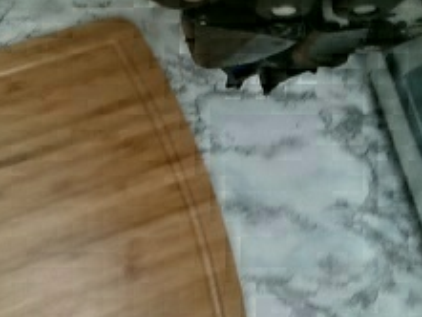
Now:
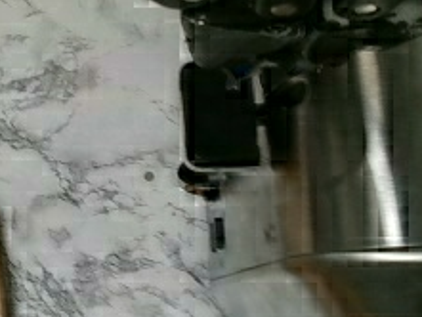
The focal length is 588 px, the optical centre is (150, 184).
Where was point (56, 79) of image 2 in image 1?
out of view
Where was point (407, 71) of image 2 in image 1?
out of view
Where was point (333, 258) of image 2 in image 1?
out of view
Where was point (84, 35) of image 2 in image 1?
out of view
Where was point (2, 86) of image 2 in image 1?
out of view
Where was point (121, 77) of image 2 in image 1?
out of view
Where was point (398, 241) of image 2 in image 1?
out of view
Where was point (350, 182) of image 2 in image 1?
out of view
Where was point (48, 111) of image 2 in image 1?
out of view
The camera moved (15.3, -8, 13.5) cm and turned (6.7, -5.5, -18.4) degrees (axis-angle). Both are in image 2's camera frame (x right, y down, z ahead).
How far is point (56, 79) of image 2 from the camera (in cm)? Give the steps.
Match in image 1: out of view, so can't triangulate
Estimated depth: about 36.6 cm
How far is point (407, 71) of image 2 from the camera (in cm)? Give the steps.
Match in image 1: out of view, so can't triangulate
Estimated depth: about 17.9 cm
